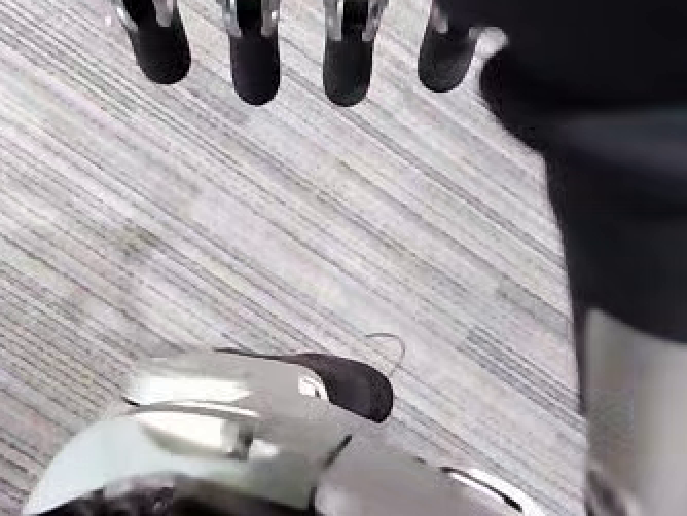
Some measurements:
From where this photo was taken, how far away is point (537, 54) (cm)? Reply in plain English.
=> Along the camera's viewing axis, point (537, 54) is 6.0 cm out.
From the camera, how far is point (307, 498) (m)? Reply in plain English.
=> The depth of point (307, 498) is 0.120 m.
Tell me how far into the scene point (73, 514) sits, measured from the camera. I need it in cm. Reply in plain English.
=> In this image, the depth of point (73, 514) is roughly 12.2 cm.
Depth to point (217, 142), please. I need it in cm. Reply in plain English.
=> From where the picture was taken, point (217, 142) is about 57.9 cm away.
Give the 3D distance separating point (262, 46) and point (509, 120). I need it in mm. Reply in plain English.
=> The straight-line distance between point (262, 46) and point (509, 120) is 122 mm.
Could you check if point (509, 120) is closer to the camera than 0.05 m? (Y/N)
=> N.
